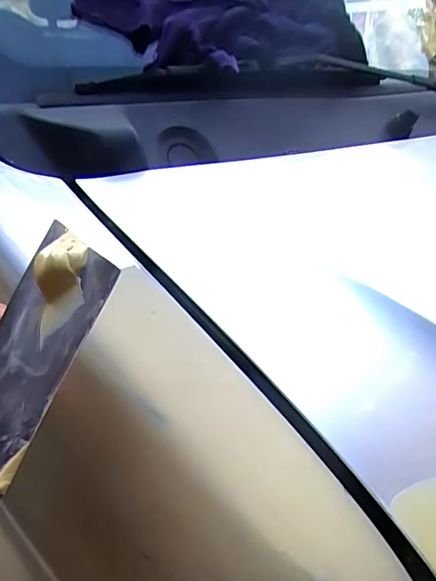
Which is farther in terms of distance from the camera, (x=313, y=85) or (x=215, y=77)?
(x=313, y=85)

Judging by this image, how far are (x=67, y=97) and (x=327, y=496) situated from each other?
0.355 metres

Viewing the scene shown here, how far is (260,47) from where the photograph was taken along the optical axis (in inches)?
18.18

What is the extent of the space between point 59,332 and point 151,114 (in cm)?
28.1

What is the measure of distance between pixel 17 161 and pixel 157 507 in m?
0.260

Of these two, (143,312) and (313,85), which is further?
(313,85)

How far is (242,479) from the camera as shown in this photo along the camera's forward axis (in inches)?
8.24

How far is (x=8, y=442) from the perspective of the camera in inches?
6.99

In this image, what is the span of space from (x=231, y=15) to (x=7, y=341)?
0.389 metres

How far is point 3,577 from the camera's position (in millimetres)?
503

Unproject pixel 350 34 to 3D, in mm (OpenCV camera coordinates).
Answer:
(153, -295, 537)

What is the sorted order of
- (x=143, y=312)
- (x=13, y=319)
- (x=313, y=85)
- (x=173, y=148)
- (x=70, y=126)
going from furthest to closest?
(x=313, y=85) > (x=173, y=148) > (x=70, y=126) > (x=143, y=312) > (x=13, y=319)

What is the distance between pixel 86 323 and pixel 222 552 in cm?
12.7

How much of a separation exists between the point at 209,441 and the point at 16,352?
10.0cm

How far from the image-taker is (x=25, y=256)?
11.64 inches

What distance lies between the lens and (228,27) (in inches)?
17.52

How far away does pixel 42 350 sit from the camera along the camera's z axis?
0.621 feet

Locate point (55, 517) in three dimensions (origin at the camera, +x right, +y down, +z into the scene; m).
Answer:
(-0.121, 0.171, 0.326)

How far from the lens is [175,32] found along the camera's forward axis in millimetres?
433

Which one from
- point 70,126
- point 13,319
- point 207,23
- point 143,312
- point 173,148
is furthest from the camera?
point 207,23

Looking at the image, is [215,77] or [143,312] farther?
[215,77]

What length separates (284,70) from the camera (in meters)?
0.472

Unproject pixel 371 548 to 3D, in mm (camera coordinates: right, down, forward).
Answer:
(72, 122, 201)
